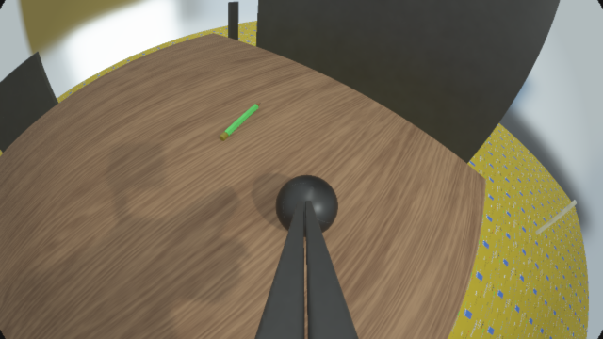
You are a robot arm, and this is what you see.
**Question:** The surface at (279, 5) or the pencil located at (238, 121), farther from camera?
**Answer:** The surface at (279, 5)

**Question:** I need to know which of the ball located at (307, 192) and the surface at (272, 143) is farther from the camera.
**Answer:** The surface at (272, 143)

**Question:** the surface at (435, 117) or the surface at (373, 176) nearer to camera
**Answer:** The surface at (373, 176)

**Question:** I'm wondering how far the surface at (158, 149) is from the ball located at (307, 192). I need it in metres.
**Answer:** 0.221 m

**Question:** Depth reading at the surface at (158, 149) (metres)?
**Answer:** 0.246 m

**Question:** Quick one: depth of the surface at (155, 136) (metres)?
**Answer:** 0.261 m

**Question:** Please give distance of the surface at (272, 143) from the pencil located at (238, 121). I need it in metres.
**Answer:** 0.060 m

